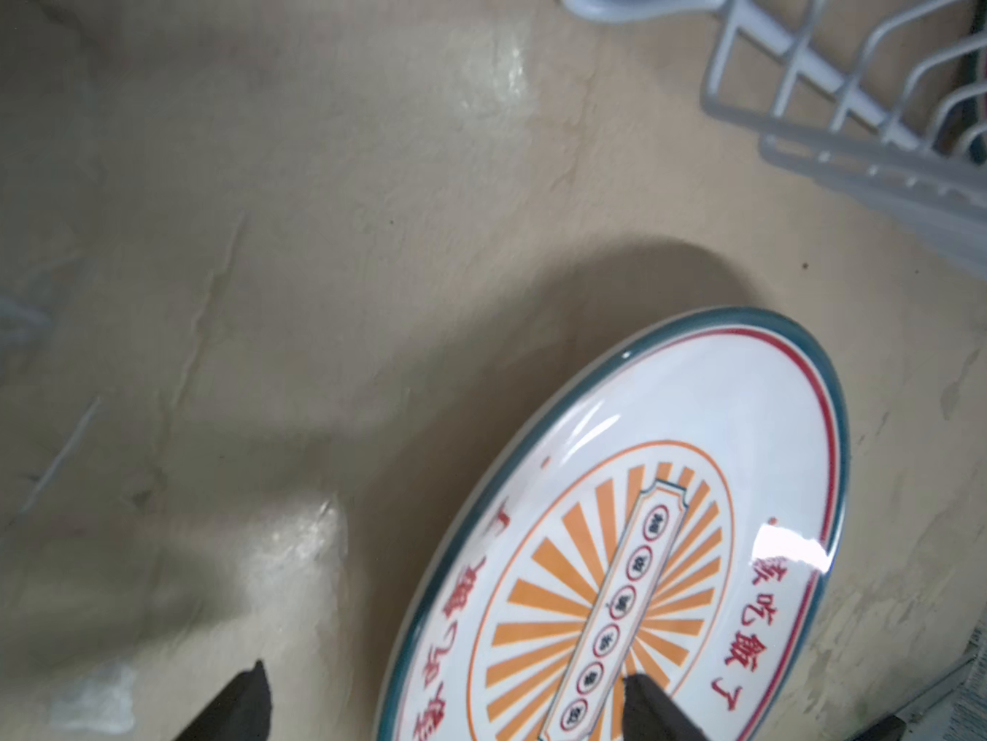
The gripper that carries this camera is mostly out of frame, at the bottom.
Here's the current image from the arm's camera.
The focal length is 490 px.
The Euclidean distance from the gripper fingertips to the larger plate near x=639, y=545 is 0.094m.
